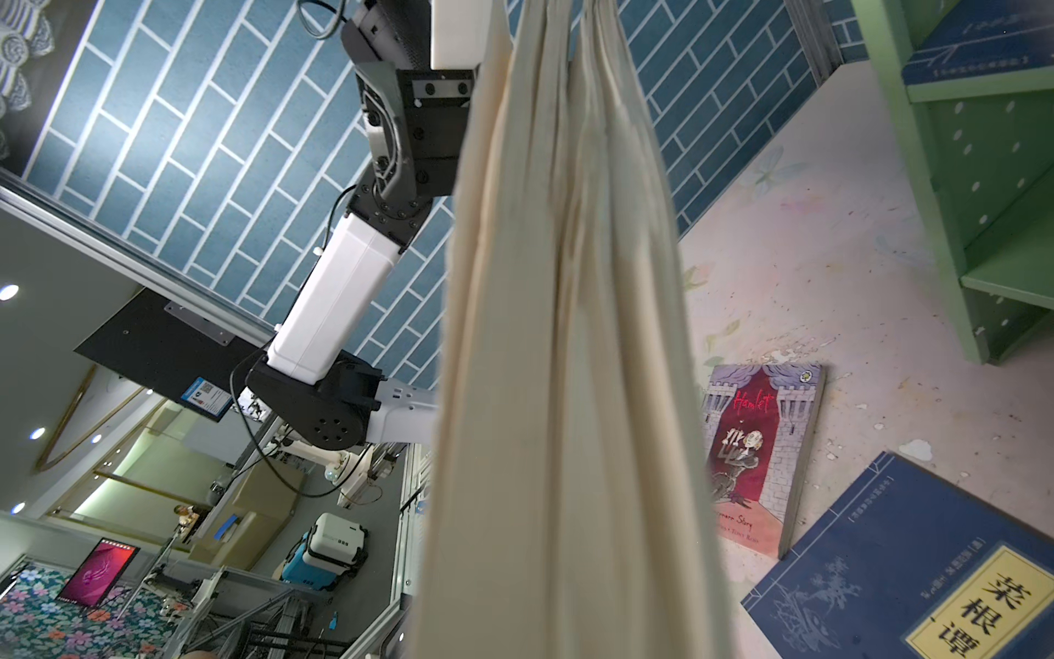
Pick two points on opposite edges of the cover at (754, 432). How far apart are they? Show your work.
Actual span ≈ 19.4 cm
Edge pixels: (732, 539), (769, 364)
Apparent span = √((769 - 732)² + (539 - 364)²) = 179 px
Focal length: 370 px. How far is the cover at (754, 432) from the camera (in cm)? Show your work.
Depth = focal length · actual span / apparent span = 370 · 19.4 / 179 = 40.1 cm
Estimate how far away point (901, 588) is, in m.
0.282
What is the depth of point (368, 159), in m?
0.600
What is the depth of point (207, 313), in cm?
62.2
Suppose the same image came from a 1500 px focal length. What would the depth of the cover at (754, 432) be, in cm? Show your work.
Depth = focal length · actual span / apparent span = 1500 · 19.4 / 179 = 162.6 cm
